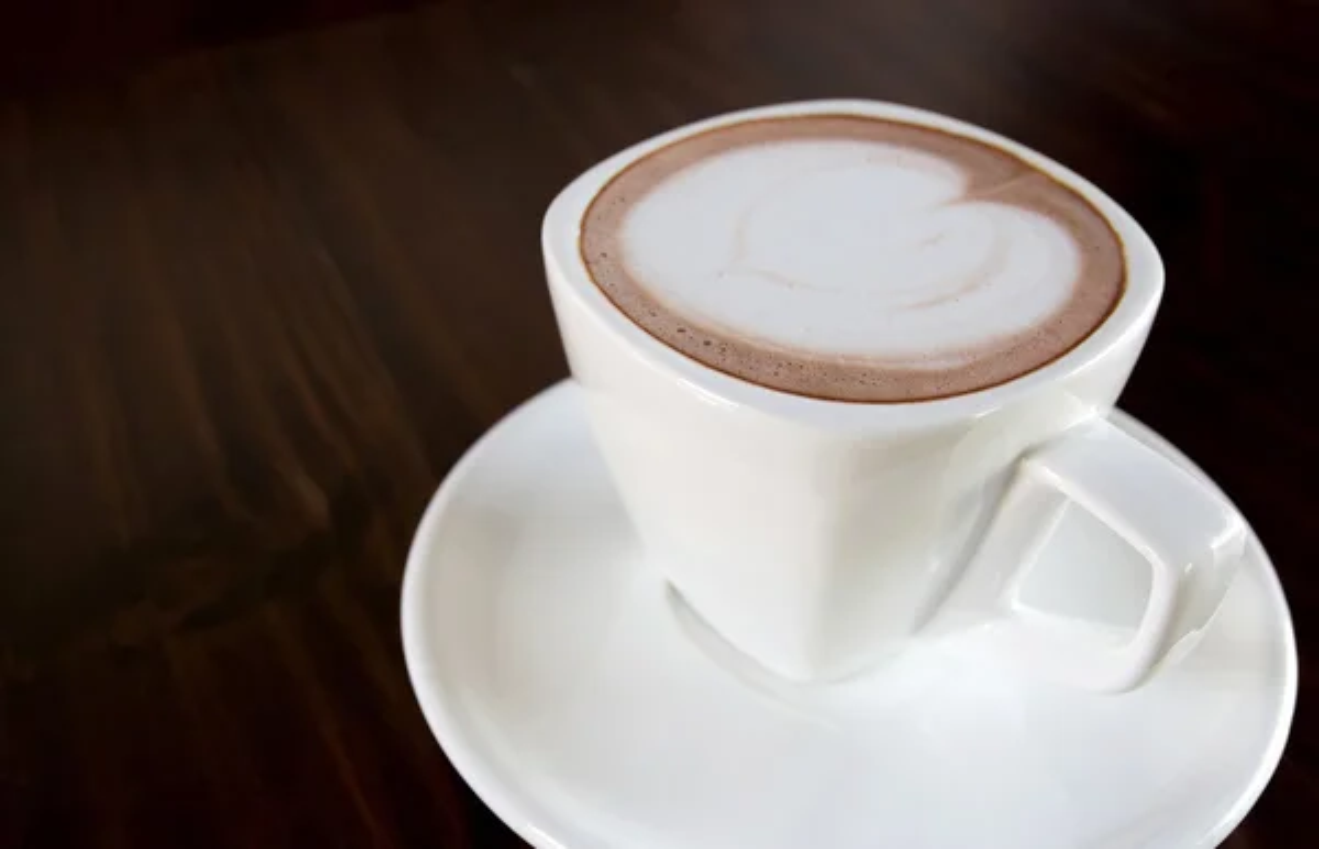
Question: What is the real-world size of the coffee at its longest?
A. 43 mm
B. 84 mm
C. 22 mm
Answer: B

Question: Width across the cup handle, please.
A. 35 mm
B. 149 mm
C. 72 mm
D. 308 mm
Answer: A

Question: Measured side to side, is the white ceramic cup at pixel x=893, y=484 larger than 160 mm?
A. Yes
B. No
Answer: B

Question: How wide must the gripper open to fit around the coffee cup at pixel x=880, y=392?
A. 44 mm
B. 86 mm
Answer: B

